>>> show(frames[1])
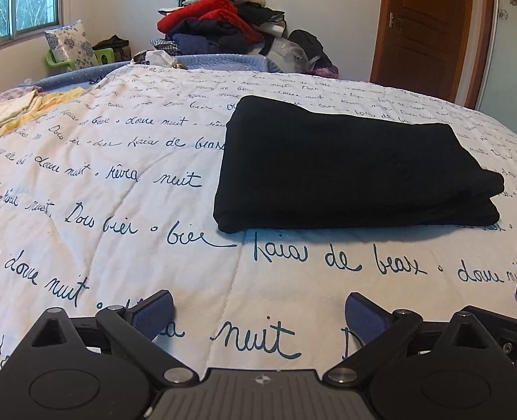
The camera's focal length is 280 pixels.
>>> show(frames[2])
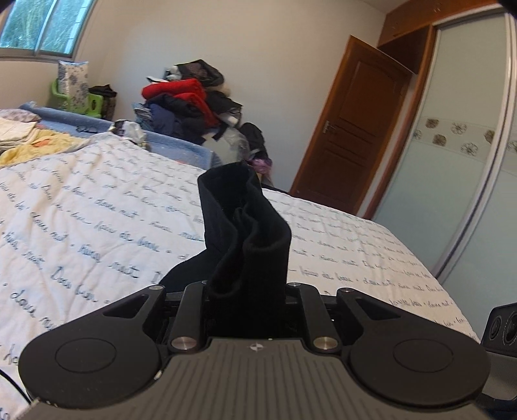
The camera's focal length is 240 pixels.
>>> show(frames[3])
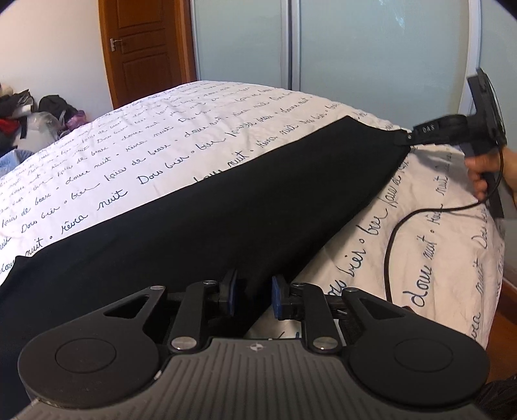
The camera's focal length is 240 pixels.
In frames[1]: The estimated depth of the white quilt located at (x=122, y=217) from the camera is 8.4 in.
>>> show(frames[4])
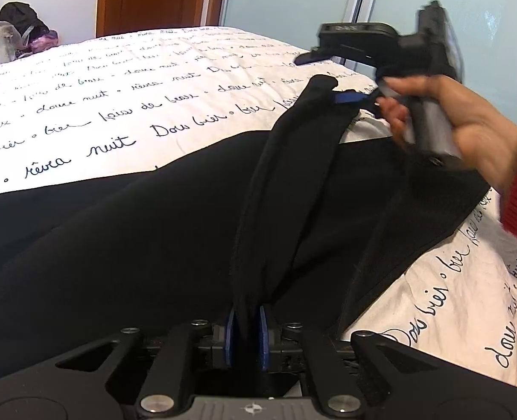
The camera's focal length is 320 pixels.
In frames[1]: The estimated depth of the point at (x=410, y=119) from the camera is 17.7 in.
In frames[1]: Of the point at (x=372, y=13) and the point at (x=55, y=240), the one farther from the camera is the point at (x=372, y=13).
